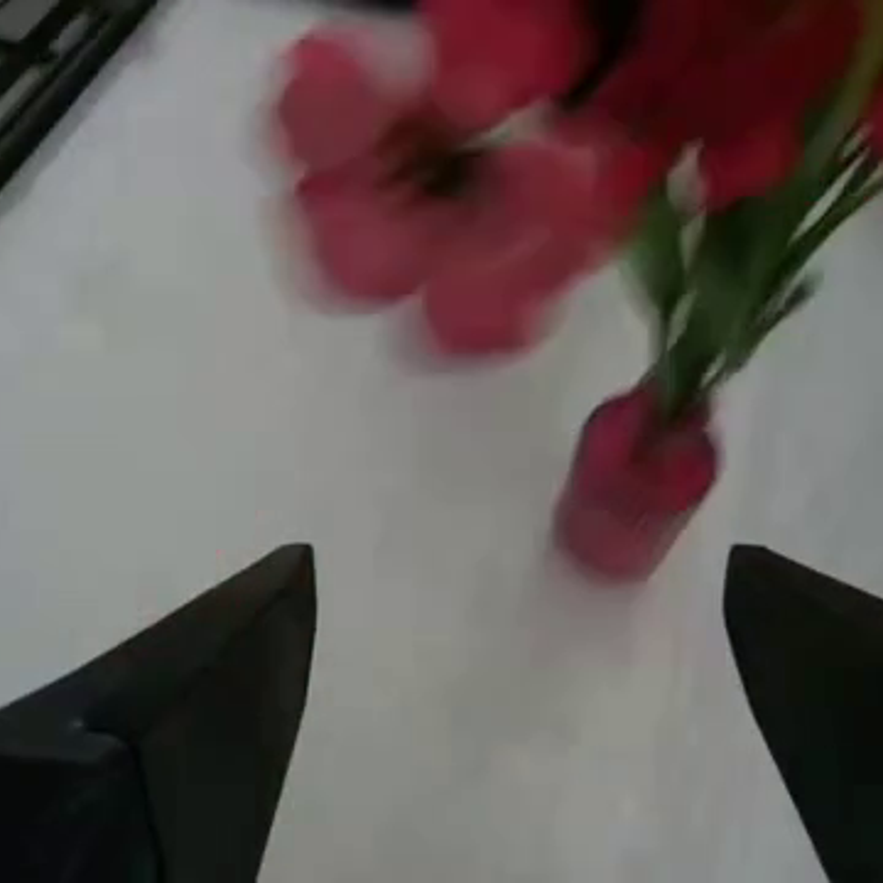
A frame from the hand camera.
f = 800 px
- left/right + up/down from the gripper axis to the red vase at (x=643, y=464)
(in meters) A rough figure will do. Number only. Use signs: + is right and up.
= [0.06, -0.06]
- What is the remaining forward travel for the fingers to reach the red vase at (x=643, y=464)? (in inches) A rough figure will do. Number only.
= 8
